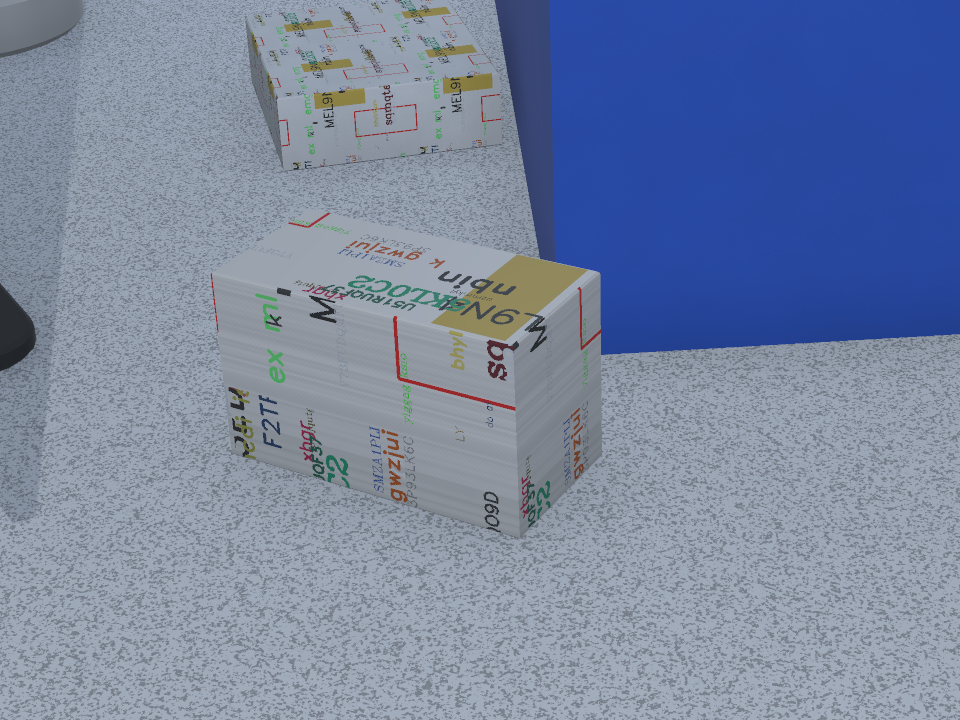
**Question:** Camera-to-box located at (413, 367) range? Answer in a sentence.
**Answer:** Seen from the camera, the box located at (413, 367) lies at a depth of 25.7 inches.

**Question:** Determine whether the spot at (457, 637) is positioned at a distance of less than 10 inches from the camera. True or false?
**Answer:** false

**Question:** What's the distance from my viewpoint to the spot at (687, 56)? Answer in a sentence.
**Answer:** Seen from the camera, the spot at (687, 56) lies at a depth of 28.2 inches.

